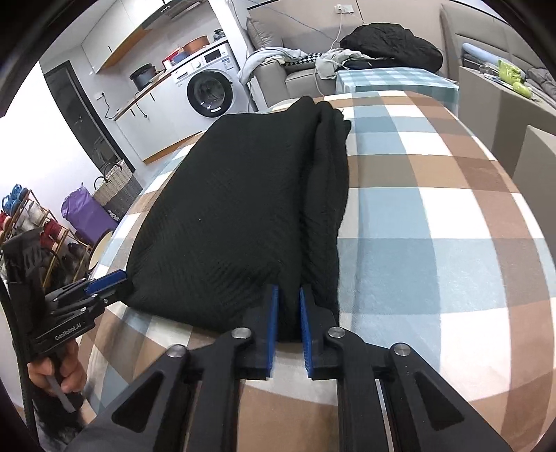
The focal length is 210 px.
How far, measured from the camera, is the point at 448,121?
244 millimetres

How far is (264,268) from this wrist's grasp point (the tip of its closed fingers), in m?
0.024

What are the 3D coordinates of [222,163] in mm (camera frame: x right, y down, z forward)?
(-75, -91, 233)

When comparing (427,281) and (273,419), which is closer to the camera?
(273,419)

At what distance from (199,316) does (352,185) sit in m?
0.186

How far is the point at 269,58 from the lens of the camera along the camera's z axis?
1.200 m

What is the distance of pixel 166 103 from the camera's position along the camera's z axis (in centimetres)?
170.2

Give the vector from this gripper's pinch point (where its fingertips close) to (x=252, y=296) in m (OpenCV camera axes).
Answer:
(-0.022, 0.000, 0.002)

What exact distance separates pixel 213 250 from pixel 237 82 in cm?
201.4

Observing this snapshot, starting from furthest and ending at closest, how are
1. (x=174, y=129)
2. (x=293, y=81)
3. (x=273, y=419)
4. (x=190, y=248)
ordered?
(x=174, y=129), (x=293, y=81), (x=190, y=248), (x=273, y=419)

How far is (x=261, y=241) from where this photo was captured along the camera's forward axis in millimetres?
146

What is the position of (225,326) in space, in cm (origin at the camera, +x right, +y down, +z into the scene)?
(-4.1, 5.9, 13.1)

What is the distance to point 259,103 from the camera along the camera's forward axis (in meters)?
1.725

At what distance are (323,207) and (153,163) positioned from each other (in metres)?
3.103

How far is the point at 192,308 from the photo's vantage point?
14.0 cm

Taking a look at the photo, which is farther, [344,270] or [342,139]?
[342,139]

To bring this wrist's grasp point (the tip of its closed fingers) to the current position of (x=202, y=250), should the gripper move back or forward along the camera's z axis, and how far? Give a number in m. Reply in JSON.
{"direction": "forward", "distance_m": 0.034}

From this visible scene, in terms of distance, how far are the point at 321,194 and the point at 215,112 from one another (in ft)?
6.873

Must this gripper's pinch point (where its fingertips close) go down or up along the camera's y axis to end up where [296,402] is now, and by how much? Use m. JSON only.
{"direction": "down", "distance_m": 0.064}

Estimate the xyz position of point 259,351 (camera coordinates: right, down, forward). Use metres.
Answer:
(-0.010, 0.042, 0.070)

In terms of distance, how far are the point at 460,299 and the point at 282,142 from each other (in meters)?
0.223

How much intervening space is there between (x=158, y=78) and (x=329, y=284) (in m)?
2.648

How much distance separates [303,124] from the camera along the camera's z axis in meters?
0.223

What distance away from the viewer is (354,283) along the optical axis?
143 millimetres

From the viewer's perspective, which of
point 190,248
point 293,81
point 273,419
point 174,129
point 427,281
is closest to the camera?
point 273,419

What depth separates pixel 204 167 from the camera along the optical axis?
241 millimetres
